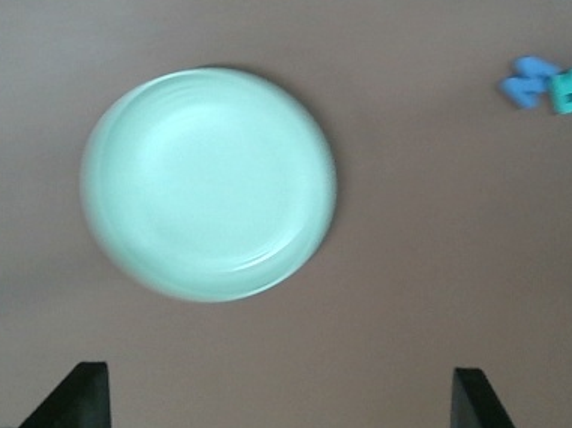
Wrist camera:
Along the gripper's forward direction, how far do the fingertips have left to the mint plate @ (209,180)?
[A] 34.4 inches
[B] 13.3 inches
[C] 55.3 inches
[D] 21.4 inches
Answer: B
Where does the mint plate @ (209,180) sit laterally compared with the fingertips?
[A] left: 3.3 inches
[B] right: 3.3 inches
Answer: A
